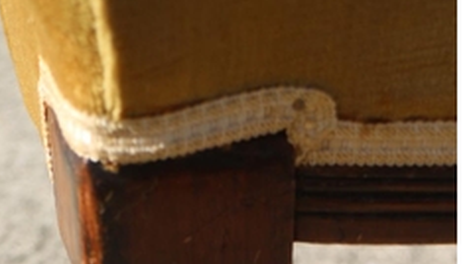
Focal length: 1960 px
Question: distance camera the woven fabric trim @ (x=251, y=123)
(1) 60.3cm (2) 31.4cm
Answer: (1) 60.3cm

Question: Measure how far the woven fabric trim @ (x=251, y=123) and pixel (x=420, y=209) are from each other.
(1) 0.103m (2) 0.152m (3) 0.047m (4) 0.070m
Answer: (4) 0.070m

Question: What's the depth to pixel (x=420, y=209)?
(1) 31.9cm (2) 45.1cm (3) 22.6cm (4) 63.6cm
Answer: (4) 63.6cm

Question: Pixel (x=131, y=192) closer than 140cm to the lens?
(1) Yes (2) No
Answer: (1) Yes

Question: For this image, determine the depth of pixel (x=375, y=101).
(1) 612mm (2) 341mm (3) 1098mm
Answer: (1) 612mm

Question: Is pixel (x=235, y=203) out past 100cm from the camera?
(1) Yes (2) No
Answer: (2) No

